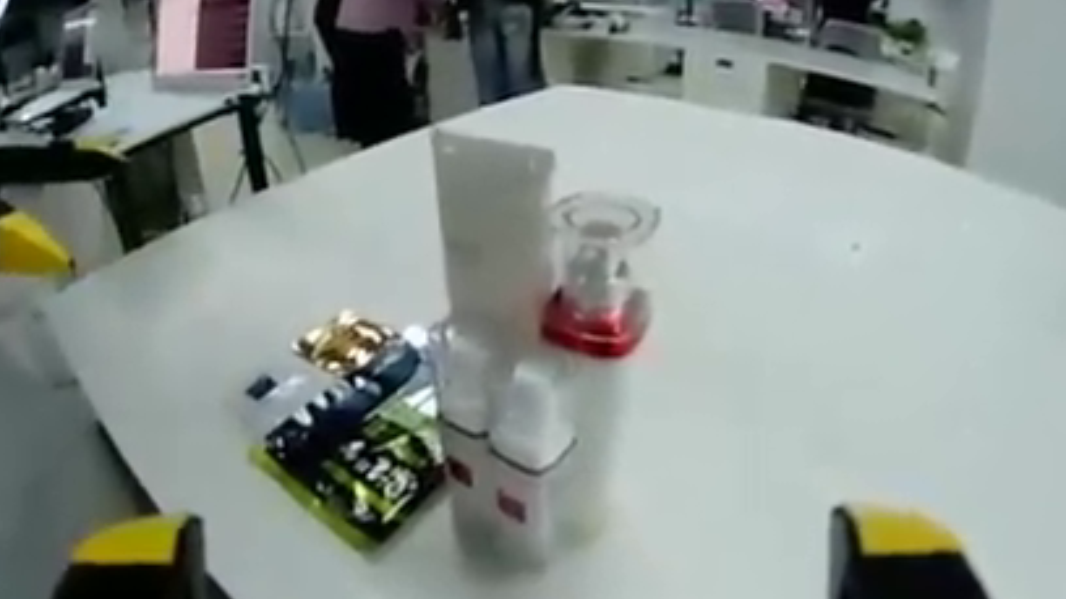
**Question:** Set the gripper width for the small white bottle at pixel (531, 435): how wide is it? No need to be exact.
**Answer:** About 0.03 m.

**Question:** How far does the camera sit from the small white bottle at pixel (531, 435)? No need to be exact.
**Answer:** About 0.19 m.

